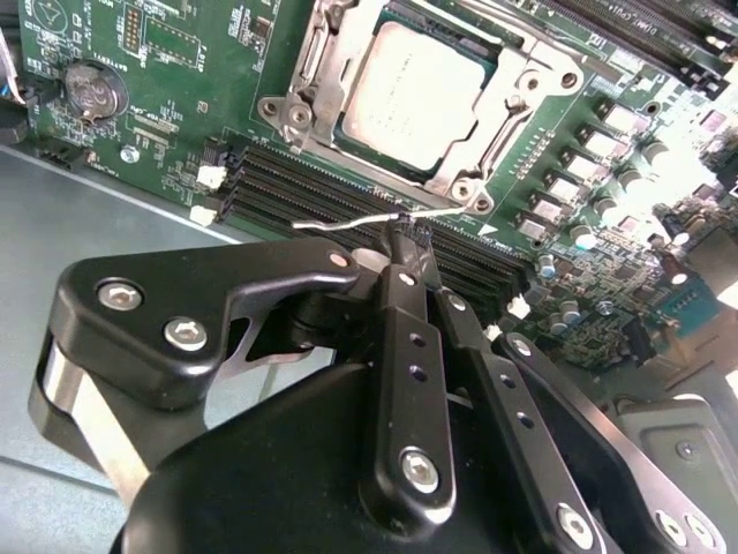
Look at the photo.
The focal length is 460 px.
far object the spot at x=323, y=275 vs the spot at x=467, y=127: the spot at x=467, y=127
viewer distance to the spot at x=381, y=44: 149 millimeters
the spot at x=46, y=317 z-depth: 152 millimeters
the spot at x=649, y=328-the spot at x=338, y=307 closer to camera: the spot at x=338, y=307
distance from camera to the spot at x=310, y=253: 110 millimeters
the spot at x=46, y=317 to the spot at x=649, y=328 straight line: 250 millimeters
